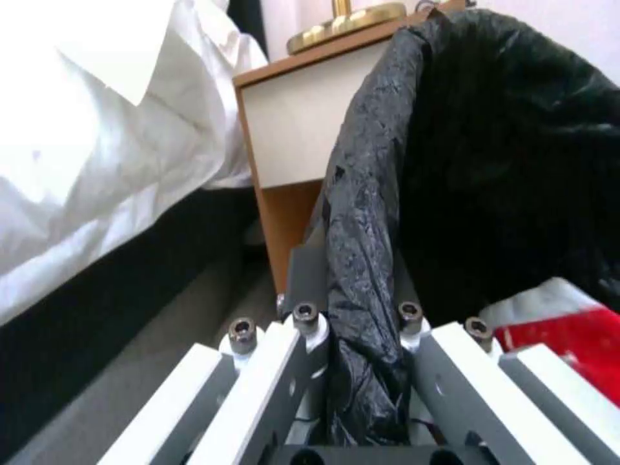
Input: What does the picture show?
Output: A close view past gripper fingers shows a crinkled black plastic bag, with white bedding on the left and a wooden-edged nightstand behind.
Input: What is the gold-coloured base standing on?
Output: The gold-coloured base is standing on top of the nightstand.
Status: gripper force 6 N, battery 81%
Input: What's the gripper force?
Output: The gripper force is 6 N.
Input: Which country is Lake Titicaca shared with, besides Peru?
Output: Lake Titicaca is shared between Peru and Bolivia.
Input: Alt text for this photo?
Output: A robot gripper holds the edge of a black plastic bag beside a bed and a nightstand.
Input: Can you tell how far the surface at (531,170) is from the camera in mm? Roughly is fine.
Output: 196 mm
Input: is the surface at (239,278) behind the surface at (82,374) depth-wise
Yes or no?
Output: yes
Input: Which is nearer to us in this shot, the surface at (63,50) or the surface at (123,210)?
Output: the surface at (63,50)
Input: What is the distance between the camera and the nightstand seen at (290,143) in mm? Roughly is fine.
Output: 574 mm
